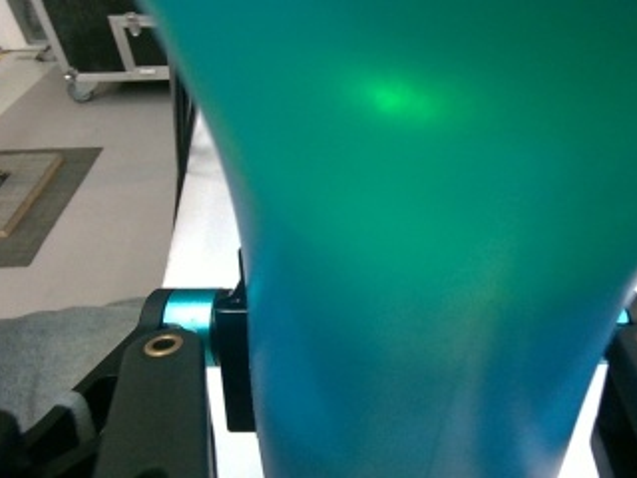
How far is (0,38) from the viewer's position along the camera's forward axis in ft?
7.024

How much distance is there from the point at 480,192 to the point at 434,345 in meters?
0.021

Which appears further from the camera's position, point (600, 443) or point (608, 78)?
point (600, 443)

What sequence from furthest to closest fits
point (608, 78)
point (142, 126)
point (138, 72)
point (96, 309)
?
point (138, 72), point (142, 126), point (96, 309), point (608, 78)

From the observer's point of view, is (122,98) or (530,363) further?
(122,98)

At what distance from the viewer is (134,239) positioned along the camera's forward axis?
49.79 inches

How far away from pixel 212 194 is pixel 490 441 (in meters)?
0.294

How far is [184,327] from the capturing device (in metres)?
0.083

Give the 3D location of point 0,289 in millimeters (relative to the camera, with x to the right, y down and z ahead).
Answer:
(-805, 129, 1124)

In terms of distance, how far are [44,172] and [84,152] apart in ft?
0.568

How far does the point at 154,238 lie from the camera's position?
4.190 ft

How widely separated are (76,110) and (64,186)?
22.30 inches

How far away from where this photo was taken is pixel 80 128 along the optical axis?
5.724 feet

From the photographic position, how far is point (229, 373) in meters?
0.088

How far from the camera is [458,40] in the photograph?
3.9cm

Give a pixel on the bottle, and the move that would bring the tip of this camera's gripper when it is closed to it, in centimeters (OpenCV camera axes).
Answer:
(432, 200), offset (-0.1, -1.1, -6.6)

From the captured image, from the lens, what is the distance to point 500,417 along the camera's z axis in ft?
0.204

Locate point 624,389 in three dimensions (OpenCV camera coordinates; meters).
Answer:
(0.047, 0.023, 0.064)
